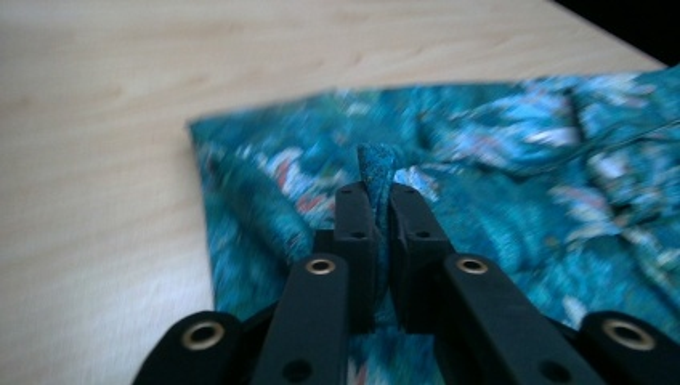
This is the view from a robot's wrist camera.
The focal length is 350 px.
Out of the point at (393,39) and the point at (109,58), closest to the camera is the point at (109,58).
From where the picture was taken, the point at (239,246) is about 140 mm away.
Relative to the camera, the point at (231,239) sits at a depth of 143 mm.
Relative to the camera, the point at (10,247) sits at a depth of 134 mm.
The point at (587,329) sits 55 mm from the camera.
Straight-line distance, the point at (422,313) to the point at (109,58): 242 mm.
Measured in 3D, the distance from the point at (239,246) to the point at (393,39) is 242 mm.
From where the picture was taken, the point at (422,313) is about 79 mm away.
